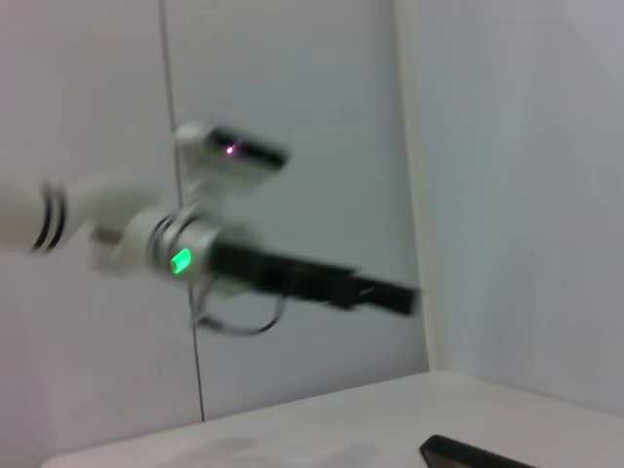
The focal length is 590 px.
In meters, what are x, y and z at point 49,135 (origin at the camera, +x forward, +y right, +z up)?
(0.726, -0.328, 0.123)

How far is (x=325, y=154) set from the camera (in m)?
0.891

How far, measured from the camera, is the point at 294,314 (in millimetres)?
876

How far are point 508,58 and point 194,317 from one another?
53.1 cm

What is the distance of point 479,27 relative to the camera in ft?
2.584

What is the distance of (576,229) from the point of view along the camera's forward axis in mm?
677

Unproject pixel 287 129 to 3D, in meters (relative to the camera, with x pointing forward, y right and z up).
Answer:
(0.862, -0.046, 0.156)

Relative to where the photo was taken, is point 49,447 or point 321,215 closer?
point 49,447

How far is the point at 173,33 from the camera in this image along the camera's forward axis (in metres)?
0.787

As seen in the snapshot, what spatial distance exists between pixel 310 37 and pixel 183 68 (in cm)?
19.9

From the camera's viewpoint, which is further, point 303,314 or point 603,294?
point 303,314

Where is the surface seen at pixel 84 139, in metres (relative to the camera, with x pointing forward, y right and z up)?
(0.743, -0.292, 0.120)

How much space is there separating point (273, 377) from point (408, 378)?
22.4cm

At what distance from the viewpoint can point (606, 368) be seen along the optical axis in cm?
66.4

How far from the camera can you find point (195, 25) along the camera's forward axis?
0.800 m

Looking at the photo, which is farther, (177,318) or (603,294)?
(177,318)

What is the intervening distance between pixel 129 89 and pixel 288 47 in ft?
0.776

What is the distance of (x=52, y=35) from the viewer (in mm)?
724

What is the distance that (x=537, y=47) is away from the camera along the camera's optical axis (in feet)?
2.297

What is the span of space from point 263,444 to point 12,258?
14.67 inches

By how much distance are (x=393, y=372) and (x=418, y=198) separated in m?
0.285
